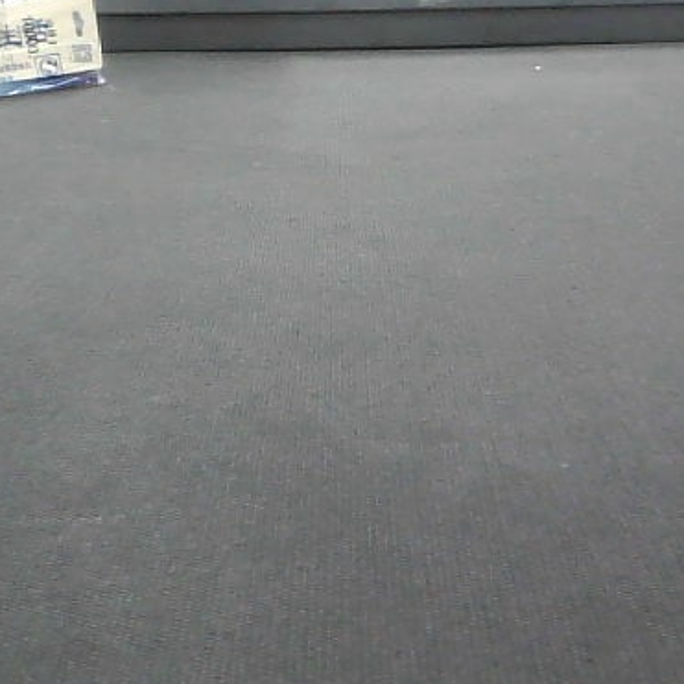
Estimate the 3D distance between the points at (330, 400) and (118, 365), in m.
0.094
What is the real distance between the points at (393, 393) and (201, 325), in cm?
10.3
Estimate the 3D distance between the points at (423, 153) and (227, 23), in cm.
44.1
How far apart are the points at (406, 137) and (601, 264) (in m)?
0.256
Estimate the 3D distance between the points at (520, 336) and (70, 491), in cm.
19.9
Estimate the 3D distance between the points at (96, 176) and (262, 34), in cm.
45.1
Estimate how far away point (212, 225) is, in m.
0.532
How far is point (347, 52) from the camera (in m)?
0.995
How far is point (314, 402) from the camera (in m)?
0.352
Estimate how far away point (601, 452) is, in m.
0.317
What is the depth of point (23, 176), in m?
0.616
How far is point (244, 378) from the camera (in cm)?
37.1
